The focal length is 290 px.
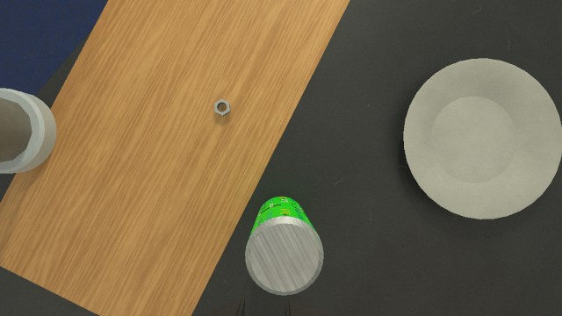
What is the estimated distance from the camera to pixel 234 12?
1.087ft

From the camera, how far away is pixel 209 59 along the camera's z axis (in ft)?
1.081

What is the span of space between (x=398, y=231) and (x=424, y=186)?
59mm

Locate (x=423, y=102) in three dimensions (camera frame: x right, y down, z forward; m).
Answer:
(0.155, -0.061, 0.318)

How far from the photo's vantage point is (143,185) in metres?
0.325

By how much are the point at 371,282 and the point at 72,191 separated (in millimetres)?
347

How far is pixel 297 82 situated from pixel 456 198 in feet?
0.709

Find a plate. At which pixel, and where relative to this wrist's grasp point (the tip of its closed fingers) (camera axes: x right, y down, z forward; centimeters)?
(483,139), offset (23.5, -8.9, 19.9)

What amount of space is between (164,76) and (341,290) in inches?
12.21

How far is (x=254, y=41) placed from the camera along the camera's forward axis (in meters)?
0.331

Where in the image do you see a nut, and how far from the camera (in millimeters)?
(220, 103), 323 millimeters

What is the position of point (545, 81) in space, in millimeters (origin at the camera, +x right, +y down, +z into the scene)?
(305, -88, 336)

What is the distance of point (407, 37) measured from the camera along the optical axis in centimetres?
33.5

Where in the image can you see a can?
[284, 248]

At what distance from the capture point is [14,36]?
1.167 meters

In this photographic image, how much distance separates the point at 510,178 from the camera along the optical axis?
0.324m

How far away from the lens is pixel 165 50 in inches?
12.95
